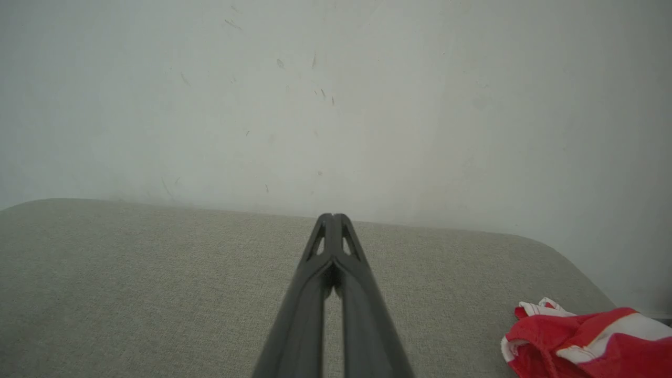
Q: Is pixel [499, 262] nearer the camera than the garment at [583, 340], or is it the reverse? Reply in plain English.
A: Checking pixel [499, 262] against the garment at [583, 340], the one with less depth is the garment at [583, 340].
Q: Estimate how far from the lens pixel [591, 329] is. Answer in cm. No need to be exact. Reply in plain English.
A: The image puts pixel [591, 329] at a depth of 21 centimeters.
Q: Please identify which of pixel [201, 164] and pixel [493, 102] is nearest the camera. Reply in plain English.
A: Looking at pixel [201, 164] and pixel [493, 102], what sits nearer the lens is pixel [493, 102].
